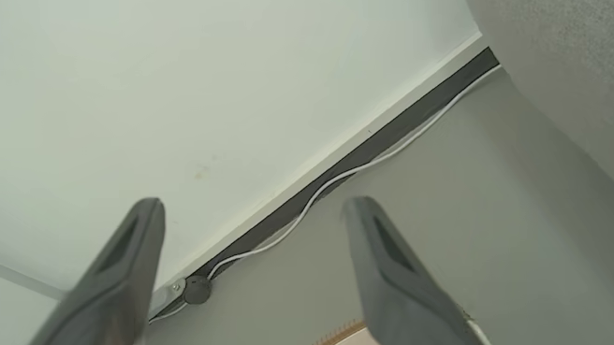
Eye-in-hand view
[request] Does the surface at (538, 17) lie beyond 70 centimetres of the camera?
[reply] no
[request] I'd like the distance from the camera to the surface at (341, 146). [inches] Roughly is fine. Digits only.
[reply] 28
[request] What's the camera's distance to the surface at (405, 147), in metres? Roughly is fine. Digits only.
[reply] 0.70
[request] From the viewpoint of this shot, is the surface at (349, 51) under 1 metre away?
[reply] yes
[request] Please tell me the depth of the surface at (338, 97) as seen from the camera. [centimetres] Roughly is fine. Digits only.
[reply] 68
